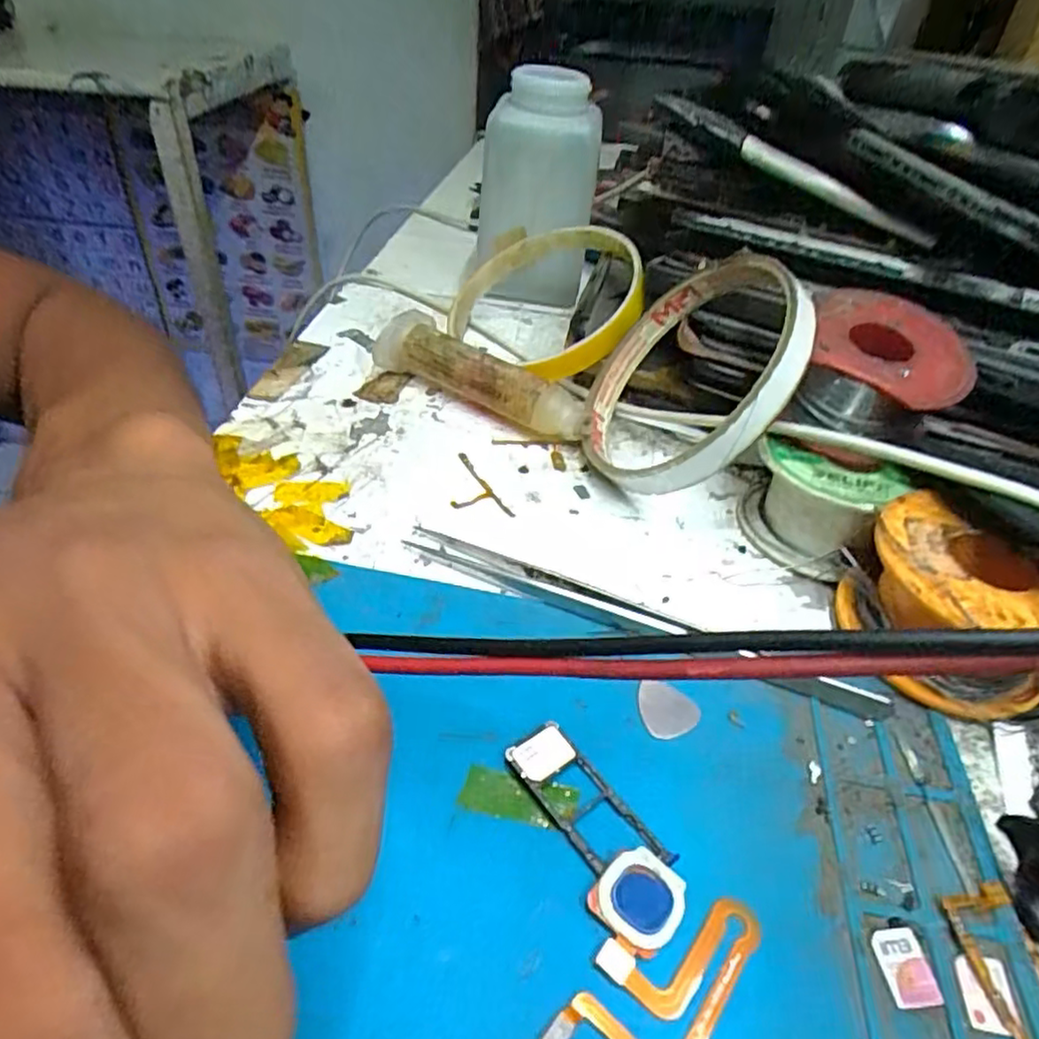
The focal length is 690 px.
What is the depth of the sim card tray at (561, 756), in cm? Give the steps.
Opposite edges: (542, 724), (669, 865)
Physical size ≈ 4.0 cm
Apparent size = √((669 − 542)² + (865 − 724)²) = 190 px
Distance from the camera = focal length × physical size / apparent size = 690 × 4.0 / 190 = 14.5 cm
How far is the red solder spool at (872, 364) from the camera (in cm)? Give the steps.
Opposite edges: (813, 342), (975, 382)
Physical size ≈ 4.9 cm
Apparent size = √((975 − 813)² + (382 − 342)²) = 167 px
Distance from the camera = focal length × physical size / apparent size = 690 × 4.9 / 167 = 20.2 cm
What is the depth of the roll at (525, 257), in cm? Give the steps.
Opposite edges: (451, 303), (644, 302)
Physical size ≈ 8.0 cm
Apparent size = √((644 − 451)² + (303 − 302)²) = 193 px
Distance from the camera = focal length × physical size / apparent size = 690 × 8.0 / 193 = 28.6 cm
